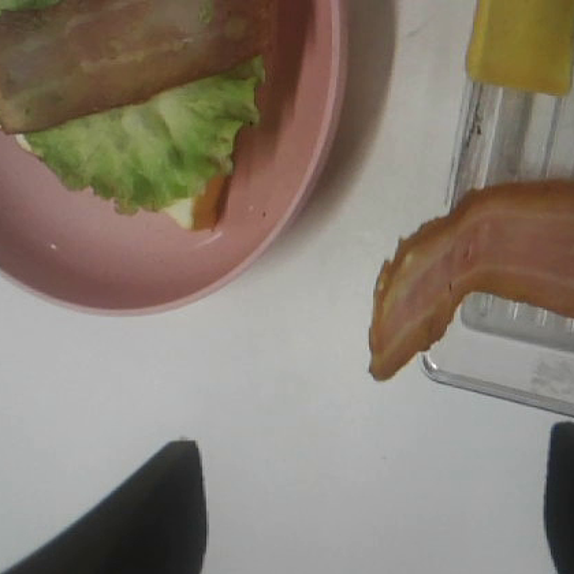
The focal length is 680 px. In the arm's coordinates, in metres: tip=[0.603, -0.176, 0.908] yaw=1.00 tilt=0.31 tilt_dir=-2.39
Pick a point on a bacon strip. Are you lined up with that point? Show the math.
Bacon strip: pixel (528, 242)
Where the gripper would land: (458, 304)
Offset right in the image ~ 0.019 m
Offset up in the image ~ 0.015 m
Image right, in the arm's axes = (cos(yaw), sin(yaw)) = (cos(1.00), sin(1.00)) = (0.540, 0.841)
Image up, in the arm's axes = (-sin(yaw), cos(yaw)) = (-0.841, 0.540)
Move = offset right * image right + offset up * image up = 0.019 * (0.540, 0.841) + 0.015 * (-0.841, 0.540) = (-0.002, 0.024) m
Target = tip + move = (0.603, -0.176) + (-0.002, 0.024) = (0.601, -0.152) m
Length of the move = sqrt((-0.002)**2 + 0.024**2) = 0.024 m
Lined up (within 0.02 m)? 0.024 >= 0.02, so no
